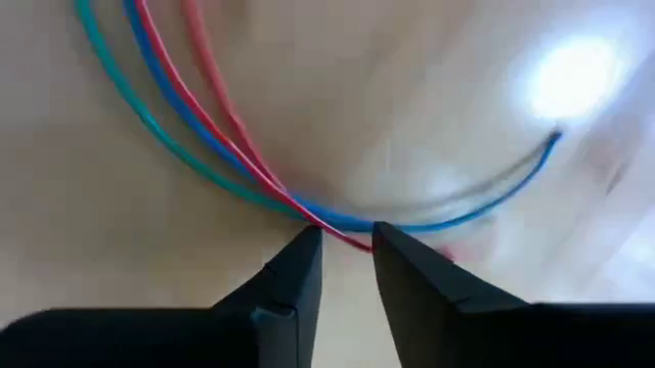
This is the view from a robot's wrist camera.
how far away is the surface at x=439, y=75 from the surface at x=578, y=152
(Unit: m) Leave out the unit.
0.090
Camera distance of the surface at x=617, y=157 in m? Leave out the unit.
0.163
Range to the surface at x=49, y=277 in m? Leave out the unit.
0.091
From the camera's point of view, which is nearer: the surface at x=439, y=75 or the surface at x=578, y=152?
surface at x=439, y=75
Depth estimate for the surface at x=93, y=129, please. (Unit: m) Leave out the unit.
0.081
